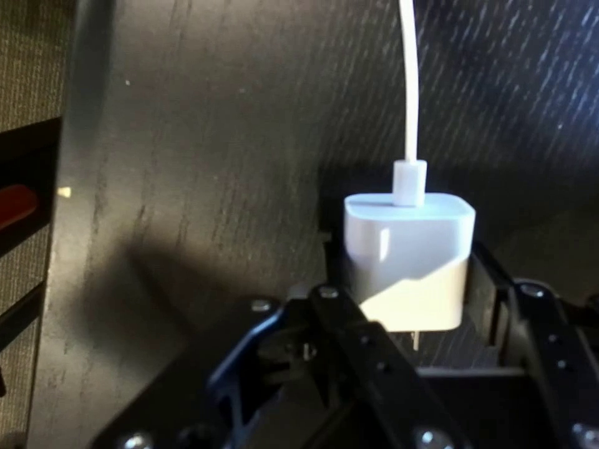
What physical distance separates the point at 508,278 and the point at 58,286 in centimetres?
16.1

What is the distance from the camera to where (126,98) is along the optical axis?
157 millimetres

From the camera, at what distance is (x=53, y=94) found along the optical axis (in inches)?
33.49

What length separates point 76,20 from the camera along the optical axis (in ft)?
0.49

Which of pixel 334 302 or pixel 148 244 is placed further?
pixel 148 244

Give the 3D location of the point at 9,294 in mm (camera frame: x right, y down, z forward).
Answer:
(-595, 143, 971)

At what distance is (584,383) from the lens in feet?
0.26

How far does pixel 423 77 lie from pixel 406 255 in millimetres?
62

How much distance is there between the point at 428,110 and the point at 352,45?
35mm

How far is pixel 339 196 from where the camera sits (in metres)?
0.17

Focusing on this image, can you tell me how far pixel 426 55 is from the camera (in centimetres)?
15.3

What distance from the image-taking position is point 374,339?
9.6cm

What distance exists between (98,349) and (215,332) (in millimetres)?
105

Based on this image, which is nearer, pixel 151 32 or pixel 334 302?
pixel 334 302

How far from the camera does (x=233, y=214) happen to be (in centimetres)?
17.2

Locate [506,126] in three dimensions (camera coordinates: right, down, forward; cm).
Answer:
(7.5, -3.6, 16.2)

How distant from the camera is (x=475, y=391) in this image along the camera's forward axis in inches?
3.50

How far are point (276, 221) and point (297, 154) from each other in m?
0.03

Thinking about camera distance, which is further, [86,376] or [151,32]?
[86,376]

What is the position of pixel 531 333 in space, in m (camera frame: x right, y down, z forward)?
(0.050, 0.024, 0.097)

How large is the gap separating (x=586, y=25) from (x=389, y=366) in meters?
0.14

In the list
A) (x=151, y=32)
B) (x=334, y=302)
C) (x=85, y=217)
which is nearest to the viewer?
(x=334, y=302)

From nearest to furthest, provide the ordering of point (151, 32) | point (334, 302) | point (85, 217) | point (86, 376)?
point (334, 302) → point (151, 32) → point (85, 217) → point (86, 376)
